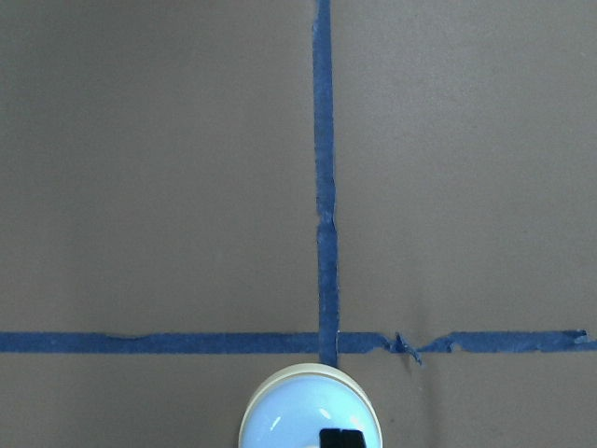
Tell me by how much the surface at (101, 377) is farther from the camera than the surface at (300, 432). [m] Answer: The surface at (101, 377) is farther by 0.039 meters.
Taking 0.46 meters as the threshold, is the surface at (307, 287) beyond it from the camera? Answer: No
What is the direct line distance between the surface at (357, 80) and the surface at (495, 189), in m? Answer: That's roughly 0.092 meters.
Length of the straight line joining the surface at (101, 377) and the surface at (136, 78), in m? Answer: It's about 0.154 meters.
depth of the surface at (495, 189)
[m] Answer: Its depth is about 0.221 meters.
Please verify whether the lens is less than 0.1 meters from the surface at (1, 292). Answer: No
I need to know if the surface at (357, 80) is closer than 0.093 meters to the camera. Answer: No
How long would a straight line from the surface at (1, 292) to the surface at (307, 287) be, in m? Answer: Around 0.154 meters.
